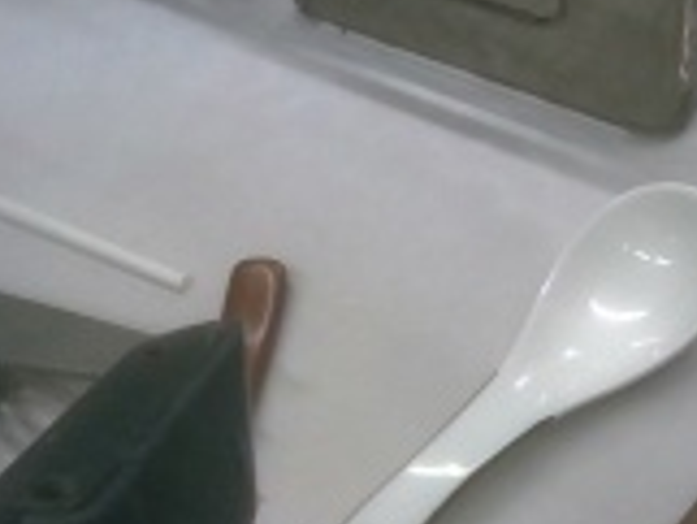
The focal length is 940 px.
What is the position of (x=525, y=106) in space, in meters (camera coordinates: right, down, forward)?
(0.056, -0.048, 0.291)

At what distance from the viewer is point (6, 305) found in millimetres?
264

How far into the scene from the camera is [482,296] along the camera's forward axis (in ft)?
0.816

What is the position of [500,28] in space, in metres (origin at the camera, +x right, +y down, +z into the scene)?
(0.045, -0.069, 0.278)

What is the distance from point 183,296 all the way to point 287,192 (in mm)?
45

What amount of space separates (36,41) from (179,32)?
55 millimetres

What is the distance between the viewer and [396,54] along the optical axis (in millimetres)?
321

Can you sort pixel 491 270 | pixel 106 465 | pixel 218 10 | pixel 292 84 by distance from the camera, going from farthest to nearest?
pixel 218 10 > pixel 292 84 > pixel 491 270 > pixel 106 465

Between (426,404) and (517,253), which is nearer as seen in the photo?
(426,404)

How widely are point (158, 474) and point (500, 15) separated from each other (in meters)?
0.224

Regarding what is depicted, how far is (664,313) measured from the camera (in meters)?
0.230

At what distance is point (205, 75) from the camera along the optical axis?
33.6 cm

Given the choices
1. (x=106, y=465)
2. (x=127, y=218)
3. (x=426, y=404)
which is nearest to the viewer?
(x=106, y=465)

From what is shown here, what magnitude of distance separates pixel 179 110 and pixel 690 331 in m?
0.186

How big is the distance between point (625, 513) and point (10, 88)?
0.262 meters

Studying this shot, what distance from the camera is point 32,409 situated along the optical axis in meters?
0.258

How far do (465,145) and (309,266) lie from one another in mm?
61

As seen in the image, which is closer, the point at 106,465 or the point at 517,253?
the point at 106,465

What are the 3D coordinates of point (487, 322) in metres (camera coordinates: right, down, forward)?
(0.037, 0.016, 0.244)

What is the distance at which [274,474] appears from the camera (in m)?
0.230

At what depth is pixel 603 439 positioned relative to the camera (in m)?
0.214

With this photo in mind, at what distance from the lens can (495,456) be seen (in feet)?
0.706

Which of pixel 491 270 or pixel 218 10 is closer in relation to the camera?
pixel 491 270
